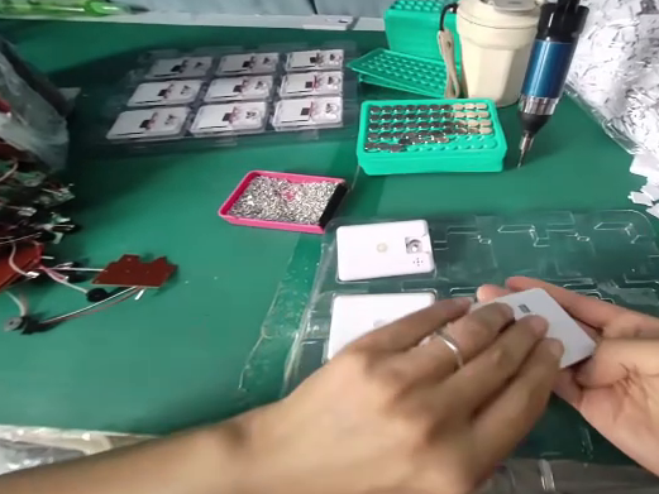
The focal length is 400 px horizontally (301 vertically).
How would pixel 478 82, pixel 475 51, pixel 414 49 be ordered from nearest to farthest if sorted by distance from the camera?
pixel 475 51 → pixel 478 82 → pixel 414 49

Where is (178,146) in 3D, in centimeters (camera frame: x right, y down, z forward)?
(-15.0, -13.7, 44.3)

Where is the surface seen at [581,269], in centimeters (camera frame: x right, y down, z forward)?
(18.7, 2.9, 28.0)

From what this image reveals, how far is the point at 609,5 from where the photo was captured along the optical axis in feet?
0.867

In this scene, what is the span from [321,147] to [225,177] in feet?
0.315

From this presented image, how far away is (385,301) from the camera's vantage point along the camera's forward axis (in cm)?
30.0

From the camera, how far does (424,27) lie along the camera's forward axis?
0.404 m

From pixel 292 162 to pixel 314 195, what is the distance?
6.5 centimetres

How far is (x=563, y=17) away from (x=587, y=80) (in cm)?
17.7

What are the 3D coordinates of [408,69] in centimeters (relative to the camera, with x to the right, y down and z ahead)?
(8.5, -28.4, 43.8)

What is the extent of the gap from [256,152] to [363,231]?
0.180 m

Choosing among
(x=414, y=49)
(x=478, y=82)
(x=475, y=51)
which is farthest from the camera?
(x=414, y=49)

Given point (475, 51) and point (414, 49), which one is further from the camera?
point (414, 49)

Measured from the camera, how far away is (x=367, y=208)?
0.366 meters

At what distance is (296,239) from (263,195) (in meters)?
0.066

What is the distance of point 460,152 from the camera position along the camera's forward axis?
325mm

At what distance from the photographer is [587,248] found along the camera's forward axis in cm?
29.0

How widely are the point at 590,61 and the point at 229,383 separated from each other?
0.457 metres

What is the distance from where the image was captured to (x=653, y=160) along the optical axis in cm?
29.8

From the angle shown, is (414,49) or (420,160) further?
(414,49)

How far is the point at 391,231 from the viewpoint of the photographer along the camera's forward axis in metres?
0.317

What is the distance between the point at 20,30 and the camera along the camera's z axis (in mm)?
671
